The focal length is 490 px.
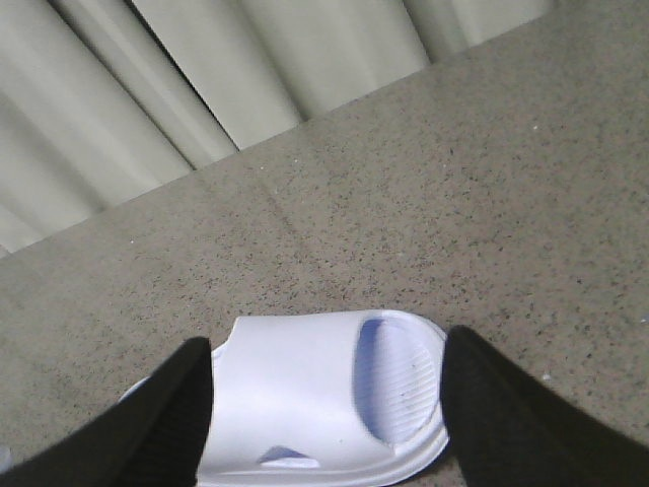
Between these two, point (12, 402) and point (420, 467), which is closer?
point (420, 467)

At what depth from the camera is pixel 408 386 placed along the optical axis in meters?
0.26

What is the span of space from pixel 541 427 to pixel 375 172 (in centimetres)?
39.1

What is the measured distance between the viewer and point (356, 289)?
0.35 meters

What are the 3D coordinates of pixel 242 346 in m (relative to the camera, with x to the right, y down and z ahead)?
(-0.048, 0.063, 0.277)

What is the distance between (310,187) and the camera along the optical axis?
495mm

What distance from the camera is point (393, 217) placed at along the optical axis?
394 millimetres

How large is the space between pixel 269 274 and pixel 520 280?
0.21 meters

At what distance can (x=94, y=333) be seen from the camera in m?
0.49

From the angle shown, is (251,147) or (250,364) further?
(251,147)

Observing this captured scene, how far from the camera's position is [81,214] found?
2.439ft

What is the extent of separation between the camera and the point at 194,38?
566mm

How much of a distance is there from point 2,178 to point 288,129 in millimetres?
416

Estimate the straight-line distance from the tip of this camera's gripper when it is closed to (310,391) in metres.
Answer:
0.14

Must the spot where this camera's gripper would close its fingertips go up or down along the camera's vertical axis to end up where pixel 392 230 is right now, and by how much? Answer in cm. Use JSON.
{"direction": "up", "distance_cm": 3.3}

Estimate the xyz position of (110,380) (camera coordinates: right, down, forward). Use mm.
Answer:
(-182, 123, 417)

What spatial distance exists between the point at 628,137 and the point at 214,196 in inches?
16.58

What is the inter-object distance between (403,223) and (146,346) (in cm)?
24.2

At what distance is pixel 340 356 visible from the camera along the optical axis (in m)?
0.26

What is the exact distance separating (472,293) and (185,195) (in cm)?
43.6

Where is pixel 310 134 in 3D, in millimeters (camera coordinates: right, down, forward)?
(-21, -117, 587)

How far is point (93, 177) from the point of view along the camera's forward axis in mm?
716

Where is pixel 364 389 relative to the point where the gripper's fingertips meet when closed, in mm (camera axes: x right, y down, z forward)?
(18, 48, 138)

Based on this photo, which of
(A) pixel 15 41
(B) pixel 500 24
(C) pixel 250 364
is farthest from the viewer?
(A) pixel 15 41

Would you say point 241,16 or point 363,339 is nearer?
point 363,339

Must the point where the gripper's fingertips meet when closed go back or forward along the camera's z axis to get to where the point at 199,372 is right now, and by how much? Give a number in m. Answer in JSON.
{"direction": "back", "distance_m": 0.018}

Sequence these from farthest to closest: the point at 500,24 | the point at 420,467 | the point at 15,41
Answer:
the point at 15,41, the point at 500,24, the point at 420,467
